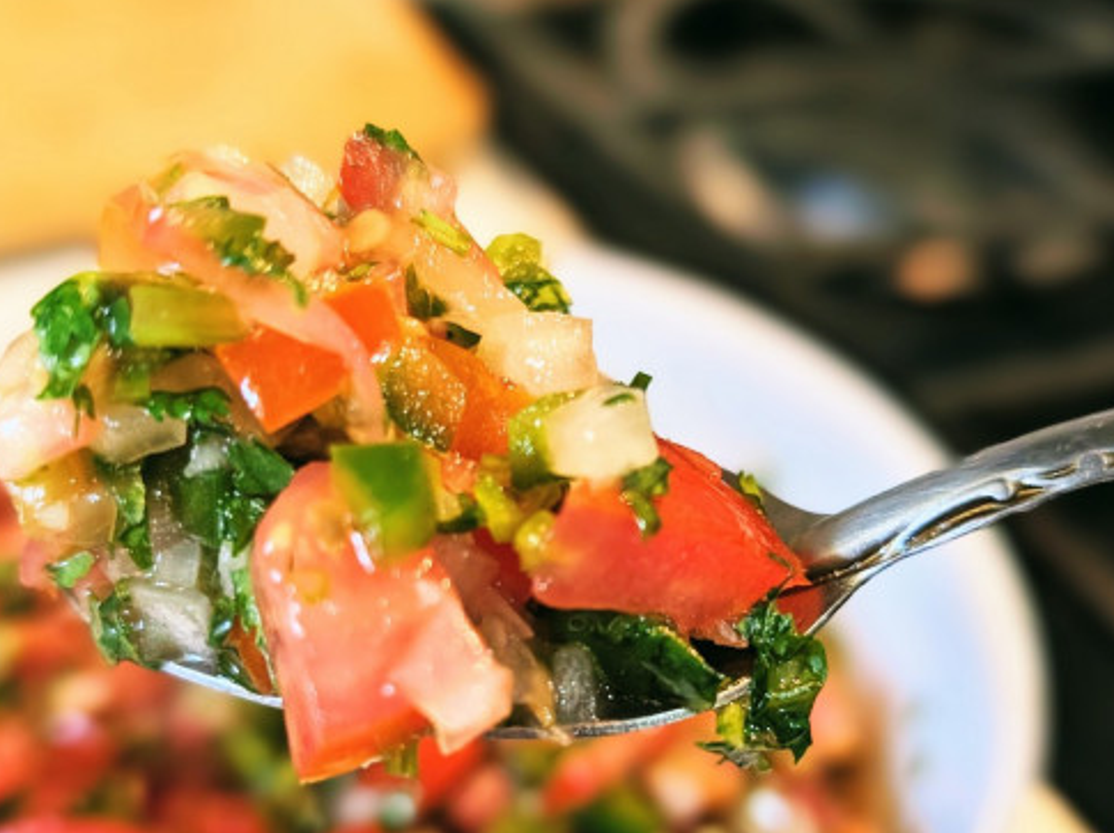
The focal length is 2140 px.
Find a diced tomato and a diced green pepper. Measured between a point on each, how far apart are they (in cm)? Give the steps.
Diced tomato: pixel (380, 629), depth ≈ 16.2 cm
Diced green pepper: pixel (180, 315), depth ≈ 15.8 cm
Difference in the image plane ≈ 2.8 cm
Depth difference = 16.2 − 15.8 = 0.4 cm
Straight-line distance = √(difference in the image plane² + depth difference²) = √(2.8² + 0.4²) = 2.8 cm
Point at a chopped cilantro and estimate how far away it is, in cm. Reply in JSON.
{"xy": [639, 657], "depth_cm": 17.2}
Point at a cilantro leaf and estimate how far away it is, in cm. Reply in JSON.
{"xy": [772, 689], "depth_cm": 17.2}
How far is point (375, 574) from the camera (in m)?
0.161
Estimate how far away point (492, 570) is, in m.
0.171
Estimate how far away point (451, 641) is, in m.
0.163
